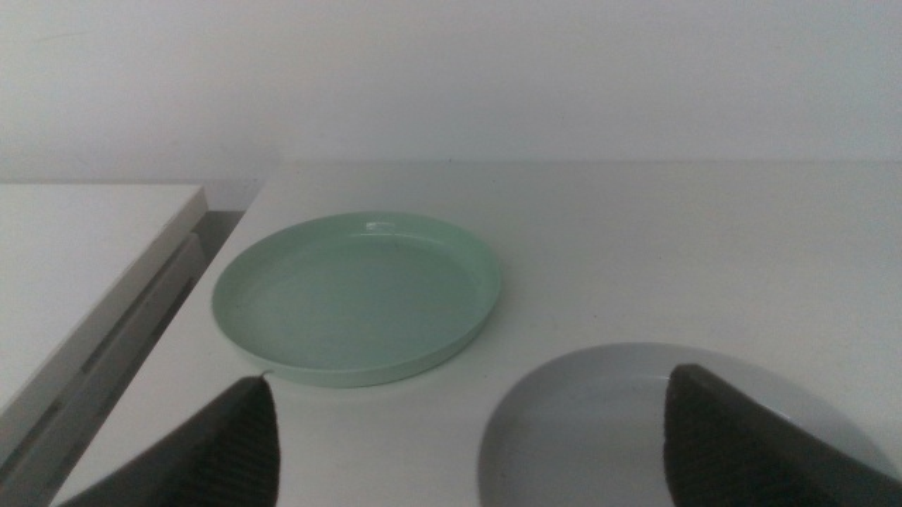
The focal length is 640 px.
Q1. Is the mint green bowl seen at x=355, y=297 less than 0.2 m from where the fingers end? Reply YES or NO.
A1. NO

